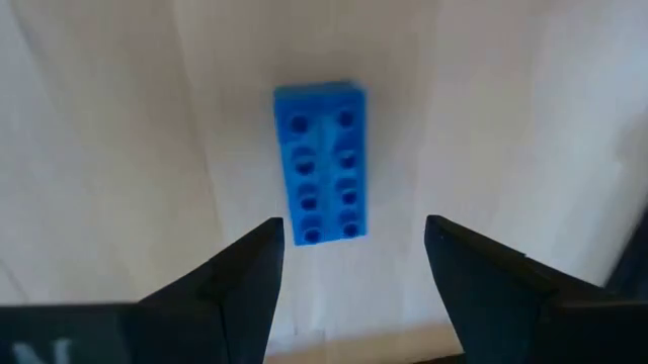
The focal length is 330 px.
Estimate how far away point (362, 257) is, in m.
0.18
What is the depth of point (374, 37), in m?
0.12
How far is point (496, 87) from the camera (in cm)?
14.6
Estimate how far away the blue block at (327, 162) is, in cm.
13.9
